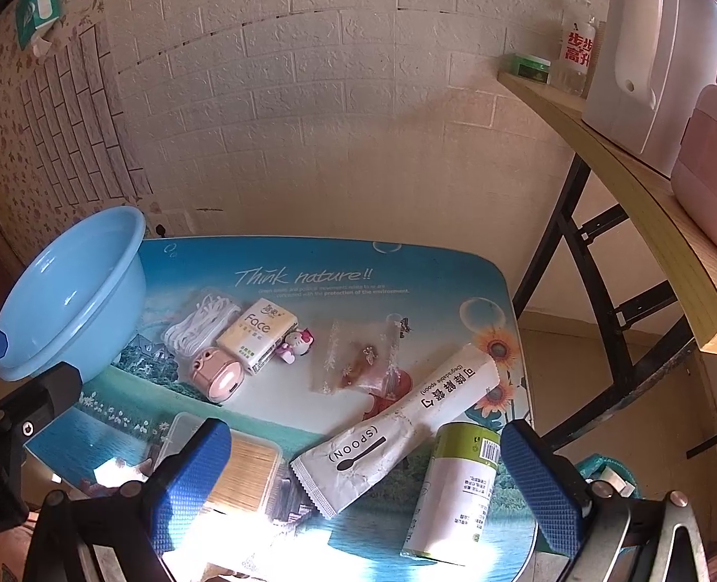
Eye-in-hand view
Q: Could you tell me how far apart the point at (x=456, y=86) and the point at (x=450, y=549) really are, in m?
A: 0.701 m.
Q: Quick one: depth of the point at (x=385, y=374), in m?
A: 0.266 m.
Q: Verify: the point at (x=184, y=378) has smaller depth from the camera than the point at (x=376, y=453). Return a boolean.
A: False
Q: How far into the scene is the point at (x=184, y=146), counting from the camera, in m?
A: 0.701 m.
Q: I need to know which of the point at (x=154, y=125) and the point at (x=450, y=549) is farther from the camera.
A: The point at (x=154, y=125).
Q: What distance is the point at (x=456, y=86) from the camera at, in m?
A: 0.525 m.
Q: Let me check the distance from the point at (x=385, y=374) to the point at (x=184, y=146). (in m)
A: 0.802 m.
